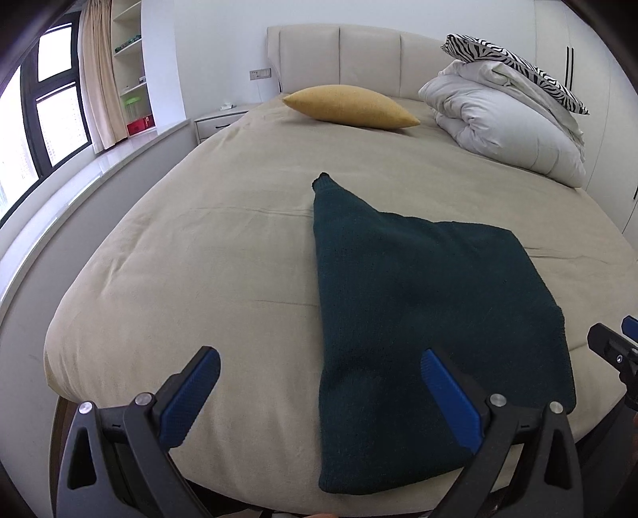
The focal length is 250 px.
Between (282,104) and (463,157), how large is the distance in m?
0.928

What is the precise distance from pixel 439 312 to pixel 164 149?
166.9 cm

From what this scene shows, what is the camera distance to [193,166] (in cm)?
44.2

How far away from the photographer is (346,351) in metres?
0.143

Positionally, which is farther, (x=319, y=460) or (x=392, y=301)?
(x=392, y=301)

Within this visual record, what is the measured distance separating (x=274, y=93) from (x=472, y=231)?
193.5cm

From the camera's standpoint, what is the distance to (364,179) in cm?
38.0

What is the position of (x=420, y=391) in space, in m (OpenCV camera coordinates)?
(0.063, 0.073, 0.130)

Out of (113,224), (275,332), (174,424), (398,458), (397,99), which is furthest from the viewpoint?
(397,99)

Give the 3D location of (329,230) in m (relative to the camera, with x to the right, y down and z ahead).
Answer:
(0.009, -0.038, 0.209)

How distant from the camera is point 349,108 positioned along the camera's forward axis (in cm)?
59.5

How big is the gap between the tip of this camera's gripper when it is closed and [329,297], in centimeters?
4.2

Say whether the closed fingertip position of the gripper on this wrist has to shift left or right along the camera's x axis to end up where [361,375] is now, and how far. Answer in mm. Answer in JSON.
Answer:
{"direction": "right", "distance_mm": 25}

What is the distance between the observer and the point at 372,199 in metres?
0.335

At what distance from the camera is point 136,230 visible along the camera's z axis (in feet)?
0.964

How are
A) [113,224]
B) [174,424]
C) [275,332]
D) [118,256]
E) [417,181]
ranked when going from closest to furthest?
[174,424] < [275,332] < [118,256] < [417,181] < [113,224]

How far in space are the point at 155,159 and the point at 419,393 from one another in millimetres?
1603

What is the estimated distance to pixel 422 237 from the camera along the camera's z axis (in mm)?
226

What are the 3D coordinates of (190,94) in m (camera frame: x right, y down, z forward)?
(-0.998, -1.388, 1.300)

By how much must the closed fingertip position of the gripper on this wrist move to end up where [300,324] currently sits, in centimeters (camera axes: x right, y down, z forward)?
(-1.5, 0.6, 6.5)

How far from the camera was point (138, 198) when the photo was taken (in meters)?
1.010

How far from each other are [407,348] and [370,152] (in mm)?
455

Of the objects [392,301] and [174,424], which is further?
[392,301]

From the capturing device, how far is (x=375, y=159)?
17.58 inches

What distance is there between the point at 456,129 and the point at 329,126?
18.37 inches

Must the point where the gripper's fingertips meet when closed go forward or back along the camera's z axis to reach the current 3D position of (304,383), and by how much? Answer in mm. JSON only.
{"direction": "forward", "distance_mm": 32}

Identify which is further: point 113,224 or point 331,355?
point 113,224
